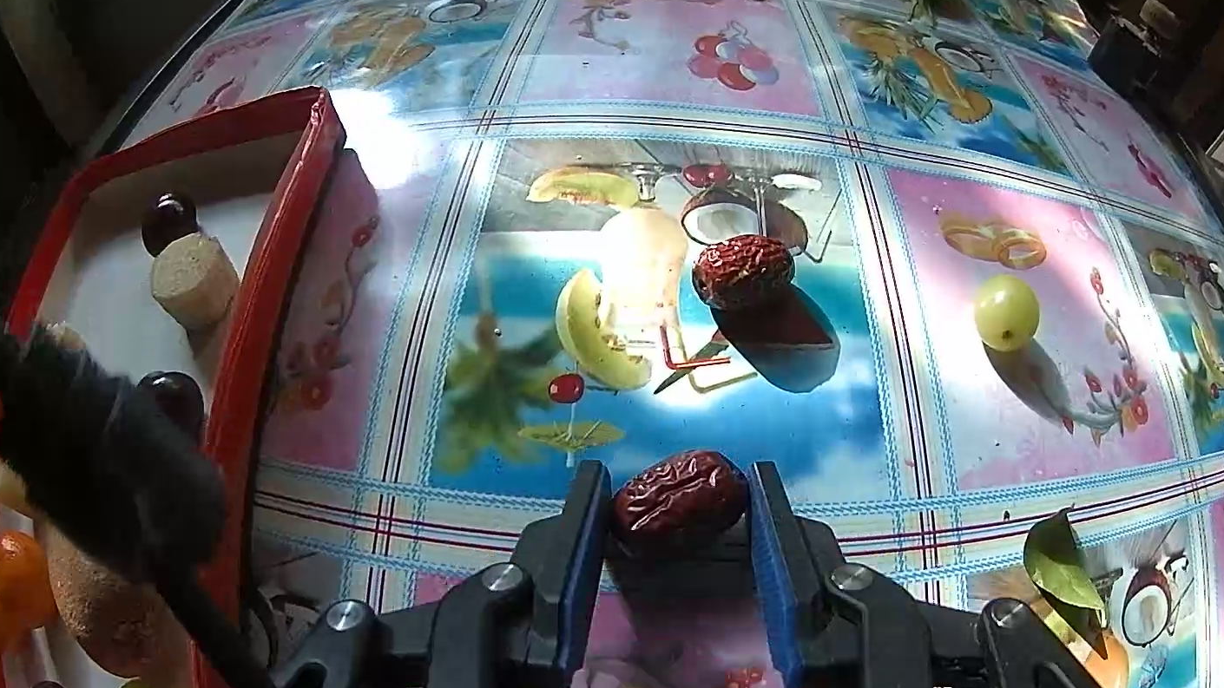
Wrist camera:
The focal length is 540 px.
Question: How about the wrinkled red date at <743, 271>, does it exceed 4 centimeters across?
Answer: nope

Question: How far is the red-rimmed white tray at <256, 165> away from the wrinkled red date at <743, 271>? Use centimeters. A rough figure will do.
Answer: roughly 21 centimeters

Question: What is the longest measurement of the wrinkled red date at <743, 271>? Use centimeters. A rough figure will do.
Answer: Around 3 centimeters long.

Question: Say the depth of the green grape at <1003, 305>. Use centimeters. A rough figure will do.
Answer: Looks like 14 centimeters.

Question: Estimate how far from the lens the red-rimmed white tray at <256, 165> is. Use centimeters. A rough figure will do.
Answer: That's 17 centimeters.

